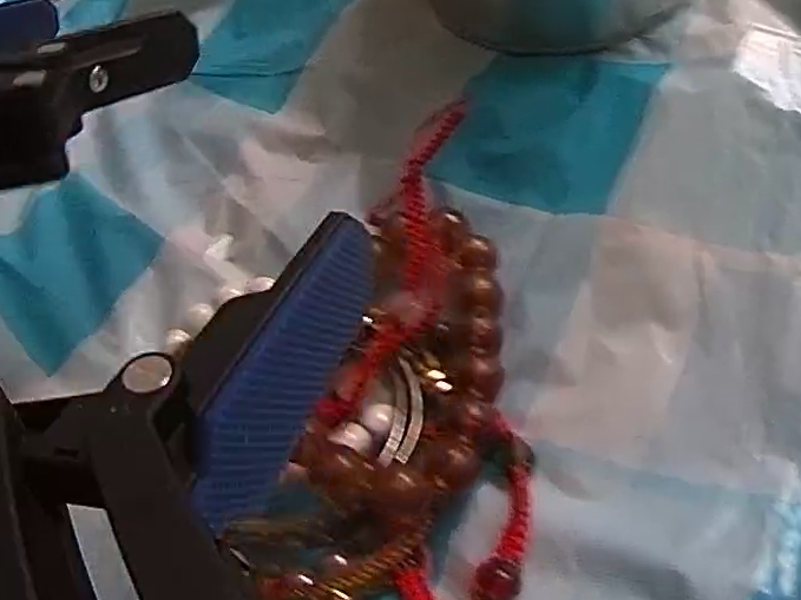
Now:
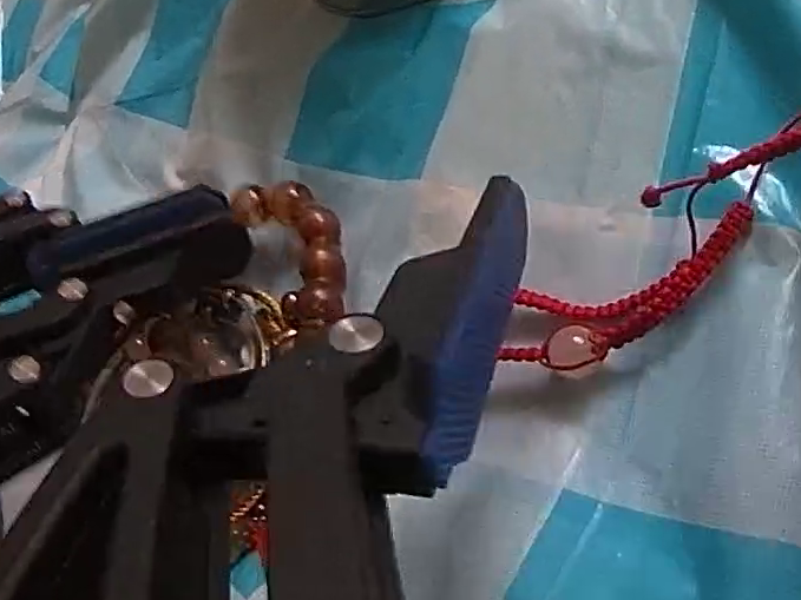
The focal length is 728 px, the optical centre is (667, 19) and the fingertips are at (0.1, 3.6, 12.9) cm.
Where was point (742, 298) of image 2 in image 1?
out of view
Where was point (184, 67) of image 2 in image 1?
[275, 56]
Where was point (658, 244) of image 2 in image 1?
out of view
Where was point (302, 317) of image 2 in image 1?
[456, 346]
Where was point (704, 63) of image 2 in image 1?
out of view
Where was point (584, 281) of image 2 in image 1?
[784, 315]
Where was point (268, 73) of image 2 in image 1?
[385, 85]
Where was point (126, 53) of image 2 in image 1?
[192, 24]
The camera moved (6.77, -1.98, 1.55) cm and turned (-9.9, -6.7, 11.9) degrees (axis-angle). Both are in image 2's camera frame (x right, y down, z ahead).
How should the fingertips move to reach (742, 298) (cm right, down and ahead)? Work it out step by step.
Same point in image 1: out of view, so can't triangulate
Depth by eye ~ 11.8 cm
Right of the camera ~ 1.3 cm
Down from the camera ~ 4.8 cm
Offset = (right, down, depth) - fingertips = (1.3, 4.8, 11.8) - (0.1, 3.6, 12.9) = (1.2, 1.2, -1.1) cm
Would the fingertips close on that exact spot? yes
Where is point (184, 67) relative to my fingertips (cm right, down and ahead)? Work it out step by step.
Same point in image 1: (275, 56)
Lens distortion: too large to triangulate
Depth by eye ~ 21.2 cm
Right of the camera ~ -16.7 cm
Down from the camera ~ 1.7 cm
Offset = (right, down, depth) - fingertips = (-16.7, 1.7, 21.2) - (0.1, 3.6, 12.9) = (-16.8, -1.9, 8.3) cm
Would the fingertips close on that exact spot? no
